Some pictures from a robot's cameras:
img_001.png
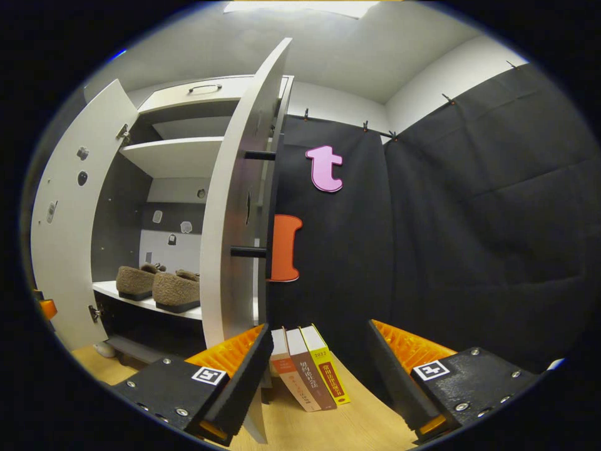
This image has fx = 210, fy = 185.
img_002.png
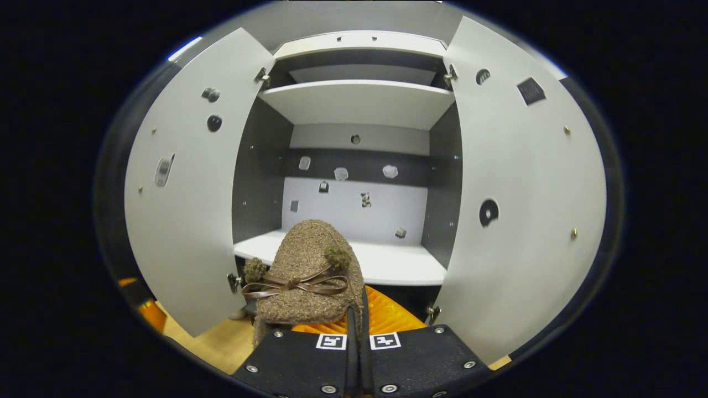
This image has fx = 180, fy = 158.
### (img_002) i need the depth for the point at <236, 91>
Approximately 261 millimetres

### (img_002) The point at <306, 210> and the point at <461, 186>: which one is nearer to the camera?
The point at <461, 186>

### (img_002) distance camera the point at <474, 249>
Approximately 229 millimetres

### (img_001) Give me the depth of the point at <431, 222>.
Approximately 750 millimetres

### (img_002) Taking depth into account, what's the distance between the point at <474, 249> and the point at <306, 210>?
Approximately 530 millimetres

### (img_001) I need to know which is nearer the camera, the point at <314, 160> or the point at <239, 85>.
The point at <239, 85>

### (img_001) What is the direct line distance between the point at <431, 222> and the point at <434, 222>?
Approximately 18 millimetres

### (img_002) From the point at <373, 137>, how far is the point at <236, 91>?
Approximately 458 millimetres

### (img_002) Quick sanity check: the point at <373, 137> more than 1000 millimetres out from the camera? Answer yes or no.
No

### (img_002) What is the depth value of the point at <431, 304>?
Approximately 331 millimetres

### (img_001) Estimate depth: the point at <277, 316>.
Approximately 750 millimetres

